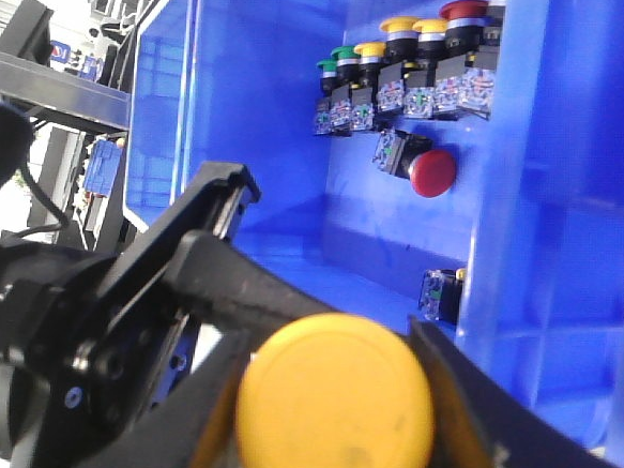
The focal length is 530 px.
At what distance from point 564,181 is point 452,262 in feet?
0.82

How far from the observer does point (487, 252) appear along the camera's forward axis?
6.49 inches

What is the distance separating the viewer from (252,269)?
157 mm

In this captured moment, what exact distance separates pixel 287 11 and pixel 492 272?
456 millimetres

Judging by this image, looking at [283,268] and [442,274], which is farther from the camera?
[283,268]

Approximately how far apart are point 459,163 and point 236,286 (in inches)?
11.71

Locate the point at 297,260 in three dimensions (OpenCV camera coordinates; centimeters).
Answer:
(-1.7, 3.0, 58.6)

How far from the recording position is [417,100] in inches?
16.42

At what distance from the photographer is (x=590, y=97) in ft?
0.53

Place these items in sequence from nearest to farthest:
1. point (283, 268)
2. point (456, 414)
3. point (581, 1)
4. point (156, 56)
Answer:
point (456, 414) → point (581, 1) → point (283, 268) → point (156, 56)

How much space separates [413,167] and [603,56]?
24.7 centimetres

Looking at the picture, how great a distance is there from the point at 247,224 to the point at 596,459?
0.51m

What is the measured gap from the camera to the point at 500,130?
6.38 inches

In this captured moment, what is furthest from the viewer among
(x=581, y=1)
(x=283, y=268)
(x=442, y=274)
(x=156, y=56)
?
(x=156, y=56)

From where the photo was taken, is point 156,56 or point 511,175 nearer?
point 511,175

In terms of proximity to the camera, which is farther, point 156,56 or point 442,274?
point 156,56

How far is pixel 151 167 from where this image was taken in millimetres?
962

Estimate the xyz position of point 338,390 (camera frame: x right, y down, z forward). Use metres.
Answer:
(0.005, 0.028, 0.095)

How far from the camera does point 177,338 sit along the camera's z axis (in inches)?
6.63

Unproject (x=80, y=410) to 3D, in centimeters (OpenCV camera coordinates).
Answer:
(-6.4, 4.9, 14.9)

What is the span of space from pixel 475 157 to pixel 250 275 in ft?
0.94

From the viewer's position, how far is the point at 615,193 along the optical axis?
0.17m

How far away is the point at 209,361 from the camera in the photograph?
0.10m
